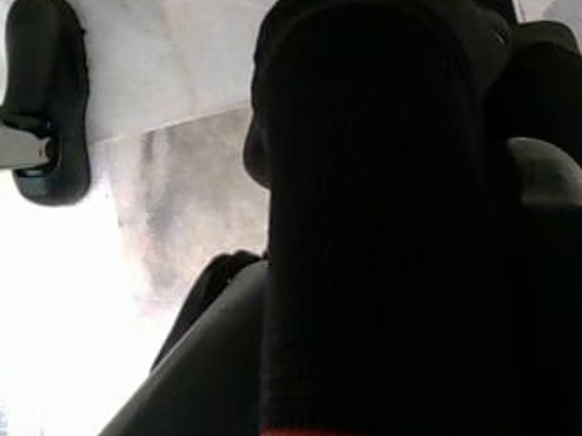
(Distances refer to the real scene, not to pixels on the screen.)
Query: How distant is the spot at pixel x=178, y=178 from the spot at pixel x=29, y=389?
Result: 280 mm
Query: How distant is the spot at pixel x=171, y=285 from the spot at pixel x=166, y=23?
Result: 244 mm
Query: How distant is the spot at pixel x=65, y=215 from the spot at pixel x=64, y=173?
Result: 61 mm
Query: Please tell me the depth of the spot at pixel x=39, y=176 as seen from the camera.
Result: 645 mm
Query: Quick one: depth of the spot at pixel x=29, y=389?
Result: 771 mm
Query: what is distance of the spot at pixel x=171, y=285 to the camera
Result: 704 mm
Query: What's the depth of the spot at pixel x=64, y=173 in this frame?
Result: 656 mm
